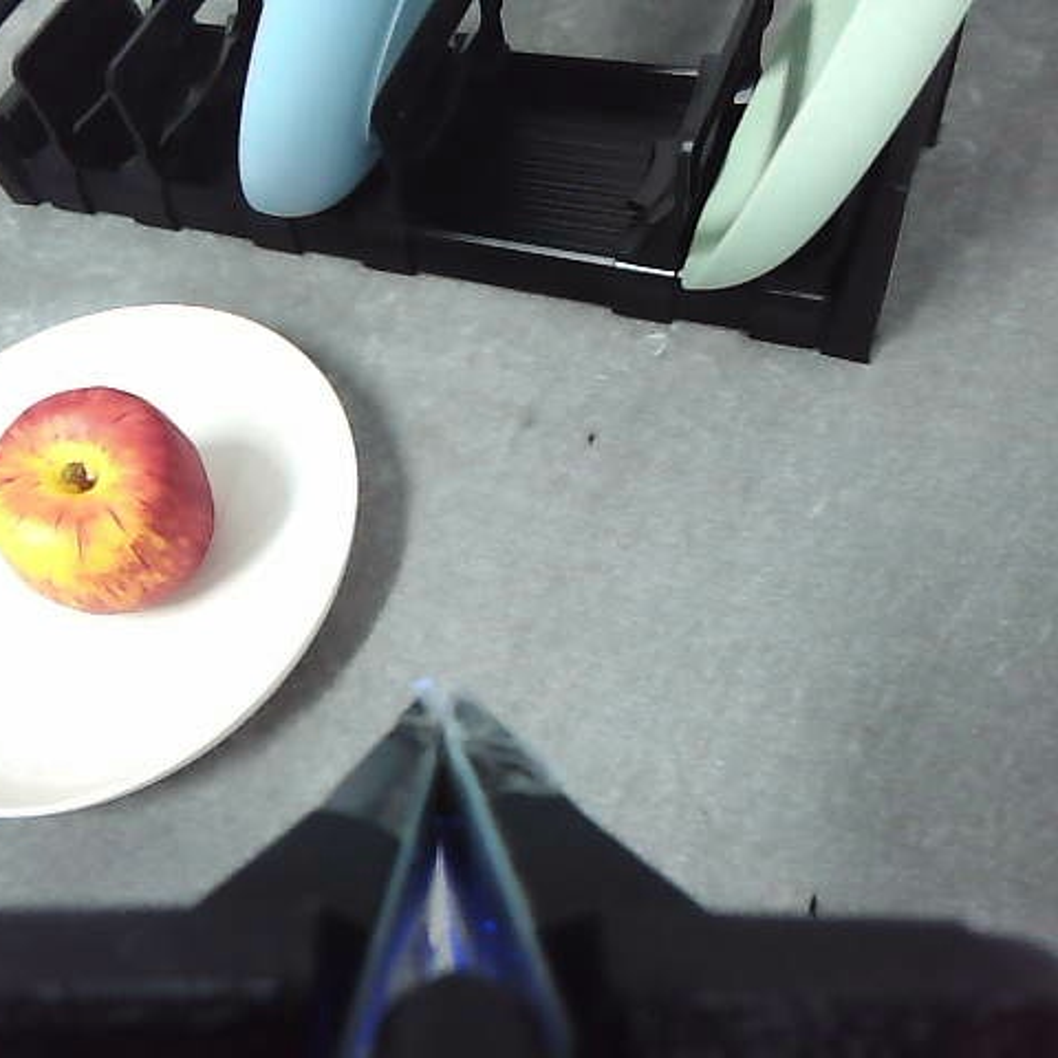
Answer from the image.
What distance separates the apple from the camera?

Close to 30.7cm.

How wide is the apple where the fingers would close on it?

Looks like 7.4cm.

